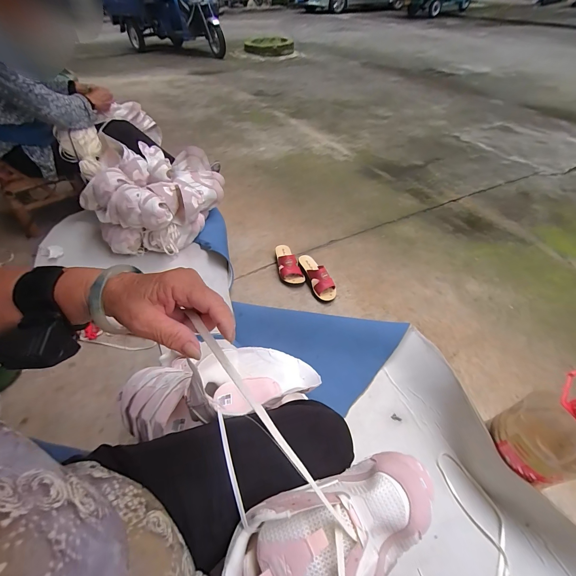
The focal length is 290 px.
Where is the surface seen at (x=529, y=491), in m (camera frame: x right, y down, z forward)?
(0.516, 0.436, 0.621)

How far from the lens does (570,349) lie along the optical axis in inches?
37.53

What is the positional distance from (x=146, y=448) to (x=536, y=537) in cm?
81.0

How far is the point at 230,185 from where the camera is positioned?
1652mm

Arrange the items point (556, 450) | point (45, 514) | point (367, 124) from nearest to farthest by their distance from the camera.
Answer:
point (45, 514), point (556, 450), point (367, 124)

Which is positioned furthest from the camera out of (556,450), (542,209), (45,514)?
(542,209)

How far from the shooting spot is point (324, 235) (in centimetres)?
133.5

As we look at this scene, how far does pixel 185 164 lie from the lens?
120.4 centimetres

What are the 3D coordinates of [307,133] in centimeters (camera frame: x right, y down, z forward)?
(14.2, -114.7, 215.1)

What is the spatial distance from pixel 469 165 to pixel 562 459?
6.284 feet

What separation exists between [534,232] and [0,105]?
2232 millimetres

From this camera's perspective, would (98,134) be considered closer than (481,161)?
Yes

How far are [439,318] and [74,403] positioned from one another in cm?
116.3

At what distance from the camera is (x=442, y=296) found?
3.612ft

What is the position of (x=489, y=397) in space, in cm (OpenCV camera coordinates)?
(57.6, 31.3, 83.0)

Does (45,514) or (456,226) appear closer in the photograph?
(45,514)

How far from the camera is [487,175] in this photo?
5.946ft

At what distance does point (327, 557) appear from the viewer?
0.291 m

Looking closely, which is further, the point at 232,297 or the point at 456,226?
the point at 456,226

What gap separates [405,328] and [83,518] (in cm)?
87.4

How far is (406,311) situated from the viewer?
1039mm

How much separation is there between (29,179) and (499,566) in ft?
6.060

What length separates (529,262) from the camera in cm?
125.1
